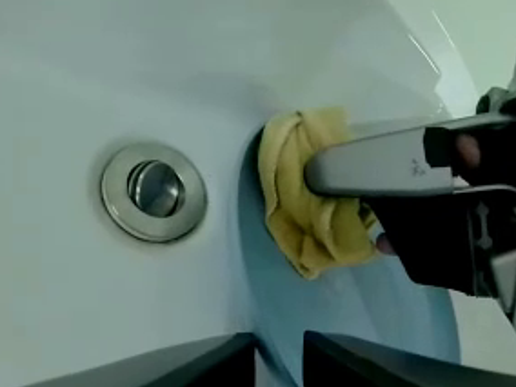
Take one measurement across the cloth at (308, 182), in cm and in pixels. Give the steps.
Physical span: about 9.8 cm
Edge pixels: (288, 113), (334, 268)
Apparent span = sqrt((334 - 288)^2 + (268 - 113)^2) = 162 px
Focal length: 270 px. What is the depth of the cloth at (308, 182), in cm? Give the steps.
Depth = focal length * physical span / apparent span = 270 * 9.8 / 162 = 16.3 cm
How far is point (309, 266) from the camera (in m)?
0.163
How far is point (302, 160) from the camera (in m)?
0.156
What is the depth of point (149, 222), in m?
0.138
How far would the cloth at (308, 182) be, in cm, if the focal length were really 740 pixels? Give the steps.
Depth = focal length * physical span / apparent span = 740 * 9.8 / 162 = 44.8 cm
